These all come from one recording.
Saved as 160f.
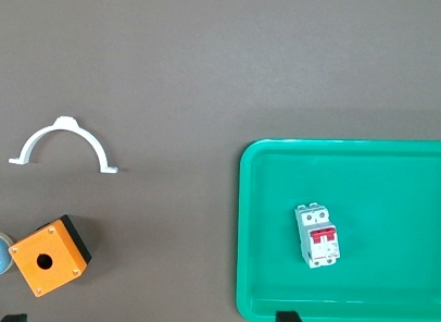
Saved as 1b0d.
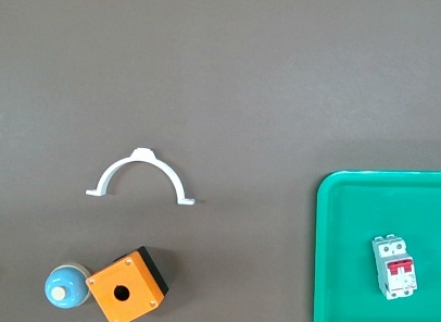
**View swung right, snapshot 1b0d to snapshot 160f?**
Yes

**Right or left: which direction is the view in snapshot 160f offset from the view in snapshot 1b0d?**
Right

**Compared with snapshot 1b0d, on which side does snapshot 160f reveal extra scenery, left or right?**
Right

